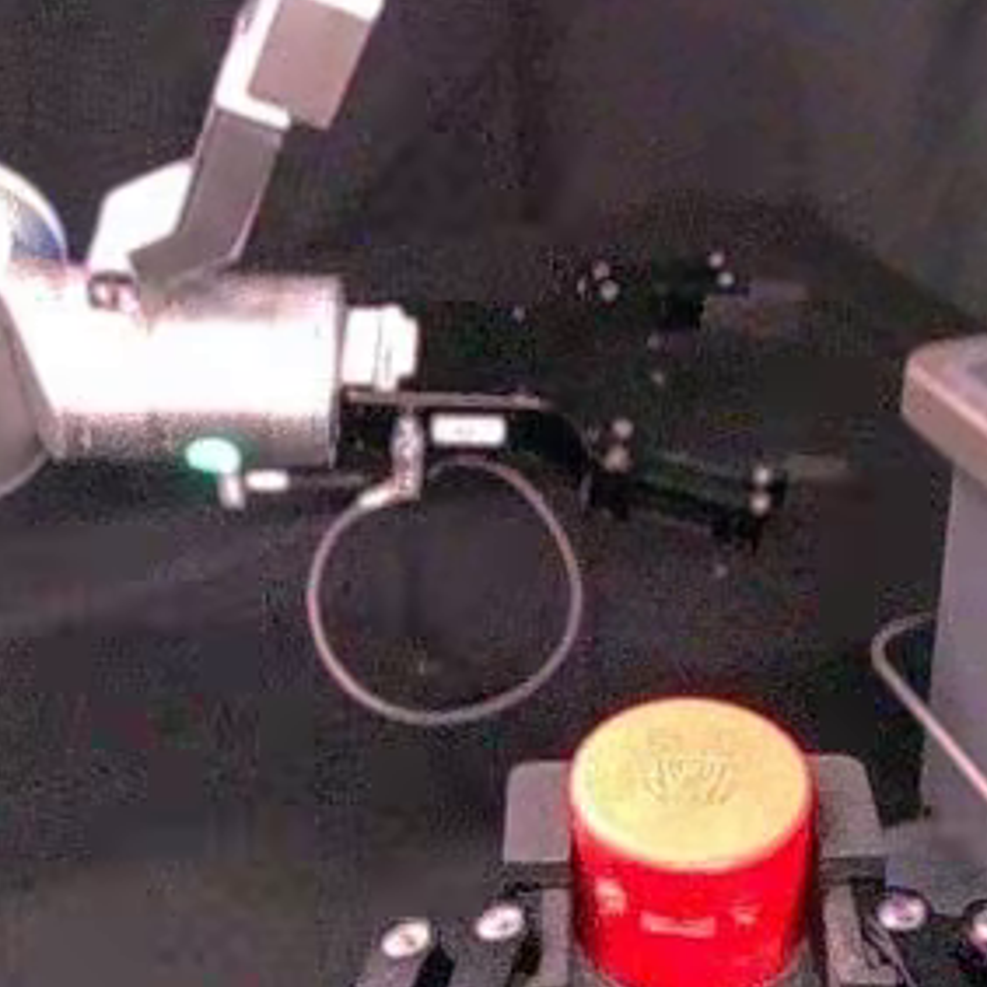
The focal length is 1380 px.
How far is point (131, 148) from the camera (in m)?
0.794
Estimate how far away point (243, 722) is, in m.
0.442
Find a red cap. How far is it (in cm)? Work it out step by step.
Location: (691, 852)
Endpoints: (572, 852), (817, 852)
Span in pixels = 817 − 572 = 245 px
True span ≈ 2.5 cm
Distance = focal length × true span / span in pixels = 1380 × 2.5 / 245 = 14.1 cm
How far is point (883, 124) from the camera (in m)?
0.904
